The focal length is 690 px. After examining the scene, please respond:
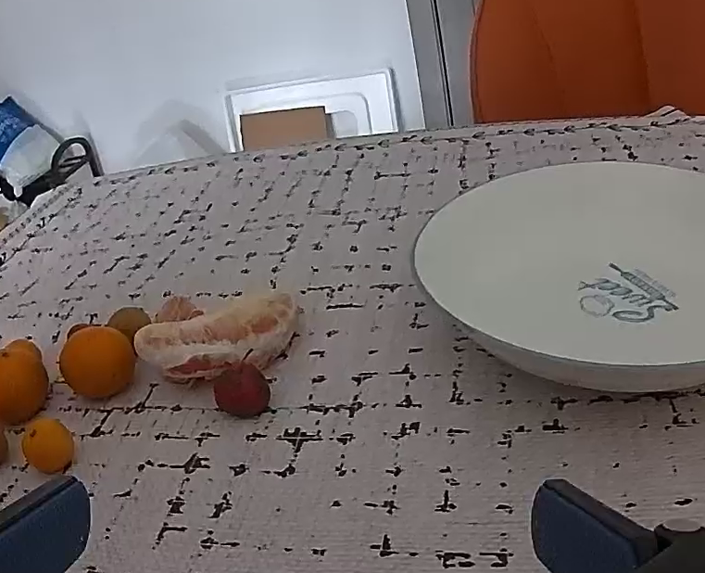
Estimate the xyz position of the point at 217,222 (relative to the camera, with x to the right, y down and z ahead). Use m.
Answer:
(-0.100, -0.048, 0.507)

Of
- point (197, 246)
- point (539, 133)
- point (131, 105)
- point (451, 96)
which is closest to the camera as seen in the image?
point (197, 246)

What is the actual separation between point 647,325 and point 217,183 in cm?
39.7

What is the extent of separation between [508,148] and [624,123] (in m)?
0.12

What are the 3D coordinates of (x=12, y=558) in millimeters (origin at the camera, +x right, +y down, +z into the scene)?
(-52, 42, 92)

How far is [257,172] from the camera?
1.971 feet

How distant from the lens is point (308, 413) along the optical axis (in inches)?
11.94

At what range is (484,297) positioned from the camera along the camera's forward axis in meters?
0.34

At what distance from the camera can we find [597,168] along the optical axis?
397mm

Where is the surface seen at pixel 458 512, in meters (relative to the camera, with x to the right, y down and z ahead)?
(0.039, 0.081, 0.239)

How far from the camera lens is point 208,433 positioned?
0.30 m

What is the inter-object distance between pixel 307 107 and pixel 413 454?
5.448 ft

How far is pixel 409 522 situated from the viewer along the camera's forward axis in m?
0.24

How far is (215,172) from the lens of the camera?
2.033ft

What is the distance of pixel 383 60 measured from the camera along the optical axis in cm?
176.4

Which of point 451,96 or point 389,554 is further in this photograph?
point 451,96

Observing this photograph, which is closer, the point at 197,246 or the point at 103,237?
the point at 197,246

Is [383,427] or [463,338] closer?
[383,427]

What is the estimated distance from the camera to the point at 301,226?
471 mm

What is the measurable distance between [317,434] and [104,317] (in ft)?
0.60

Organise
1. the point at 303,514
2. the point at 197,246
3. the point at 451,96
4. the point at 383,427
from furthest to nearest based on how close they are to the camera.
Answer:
the point at 451,96 > the point at 197,246 > the point at 383,427 > the point at 303,514

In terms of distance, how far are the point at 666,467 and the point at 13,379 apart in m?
0.30

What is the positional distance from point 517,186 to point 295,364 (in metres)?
0.17
